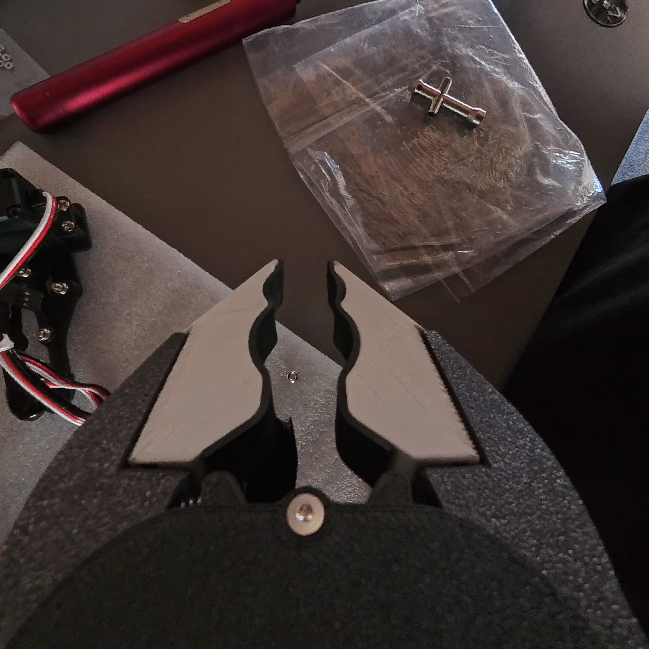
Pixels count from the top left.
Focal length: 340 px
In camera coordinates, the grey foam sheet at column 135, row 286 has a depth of 0.169 m.
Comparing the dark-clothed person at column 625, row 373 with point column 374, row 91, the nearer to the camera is the dark-clothed person at column 625, row 373.
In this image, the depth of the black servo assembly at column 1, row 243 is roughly 0.132 m.
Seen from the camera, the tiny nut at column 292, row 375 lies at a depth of 0.180 m.
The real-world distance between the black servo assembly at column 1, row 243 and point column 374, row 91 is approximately 0.210 m.
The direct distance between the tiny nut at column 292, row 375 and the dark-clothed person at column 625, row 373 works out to 0.158 m.
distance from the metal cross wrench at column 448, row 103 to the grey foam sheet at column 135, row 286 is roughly 0.212 m
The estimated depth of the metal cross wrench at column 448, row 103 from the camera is 0.199 m.
